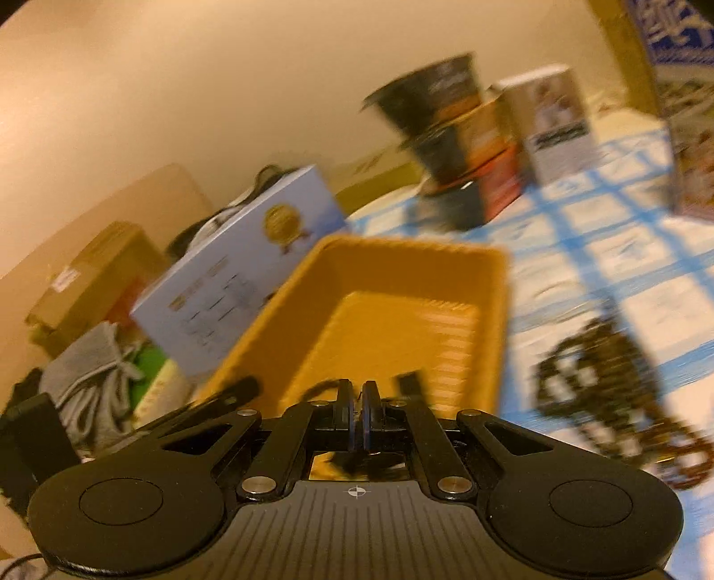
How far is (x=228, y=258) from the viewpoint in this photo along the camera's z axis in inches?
13.74

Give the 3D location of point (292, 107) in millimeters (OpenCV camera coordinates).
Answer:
(-227, -720, 1026)

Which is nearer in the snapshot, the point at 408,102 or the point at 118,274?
the point at 408,102

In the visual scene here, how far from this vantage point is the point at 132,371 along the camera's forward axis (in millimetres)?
393

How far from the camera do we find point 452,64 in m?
0.375

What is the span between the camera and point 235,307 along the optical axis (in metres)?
0.366

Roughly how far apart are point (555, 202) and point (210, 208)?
1.373 meters

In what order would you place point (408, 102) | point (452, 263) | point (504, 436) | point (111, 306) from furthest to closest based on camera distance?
point (111, 306), point (408, 102), point (452, 263), point (504, 436)

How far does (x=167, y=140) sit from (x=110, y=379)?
4.135ft

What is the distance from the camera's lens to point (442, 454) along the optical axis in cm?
6.7

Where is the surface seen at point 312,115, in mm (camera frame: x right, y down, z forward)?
(-155, -682, 1034)

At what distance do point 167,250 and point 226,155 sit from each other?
45.4 cm

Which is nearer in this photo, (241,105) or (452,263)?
(452,263)

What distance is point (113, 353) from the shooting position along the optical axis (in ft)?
1.286

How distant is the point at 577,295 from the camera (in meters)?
0.274

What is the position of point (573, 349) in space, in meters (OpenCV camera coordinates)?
(0.181, 0.034, 0.233)

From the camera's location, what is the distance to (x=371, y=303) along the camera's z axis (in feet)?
1.281

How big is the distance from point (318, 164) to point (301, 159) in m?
0.068

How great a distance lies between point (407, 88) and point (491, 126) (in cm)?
15.3

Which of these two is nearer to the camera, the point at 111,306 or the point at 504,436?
the point at 504,436

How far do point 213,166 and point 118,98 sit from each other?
0.684m

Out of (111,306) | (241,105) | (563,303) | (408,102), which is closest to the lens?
(563,303)

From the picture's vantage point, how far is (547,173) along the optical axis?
1.499 ft
